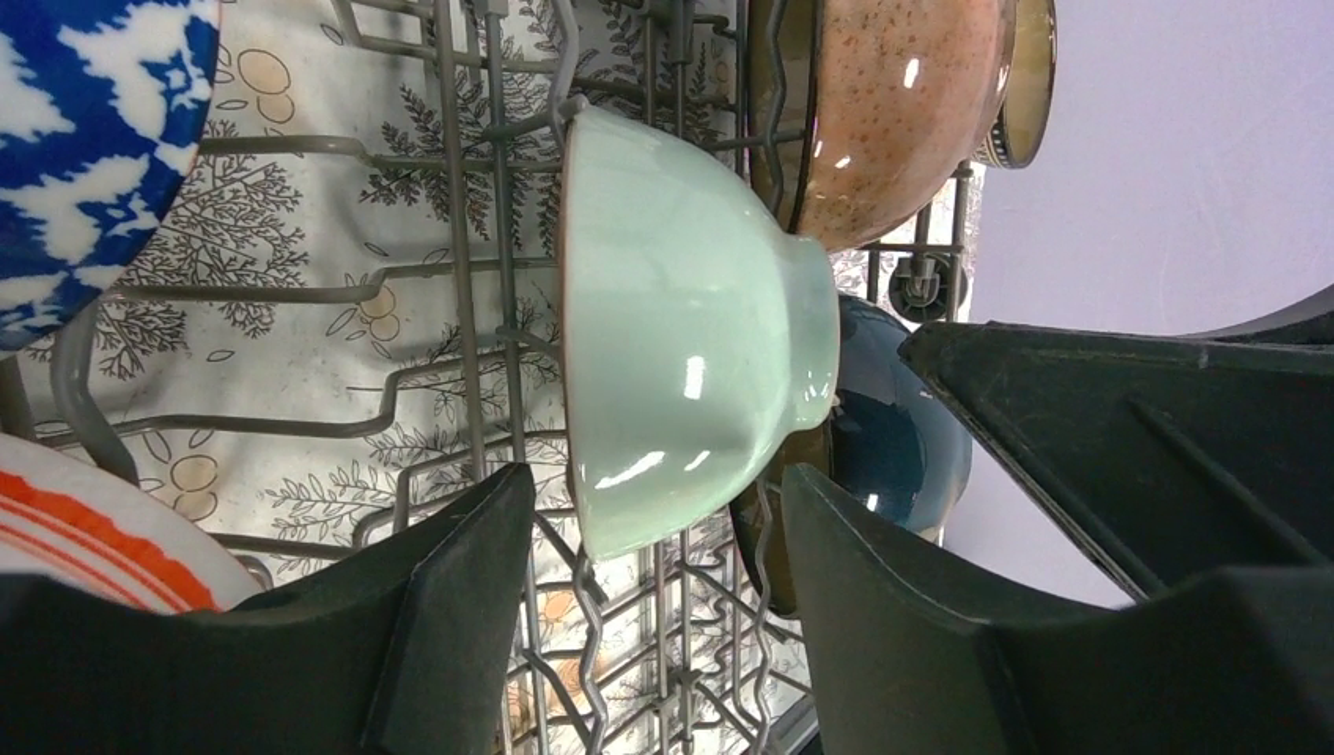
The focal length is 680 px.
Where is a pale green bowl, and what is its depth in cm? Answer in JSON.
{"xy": [692, 331], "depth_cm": 14.0}
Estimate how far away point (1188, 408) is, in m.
0.127
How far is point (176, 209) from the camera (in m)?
0.149
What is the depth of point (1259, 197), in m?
0.504
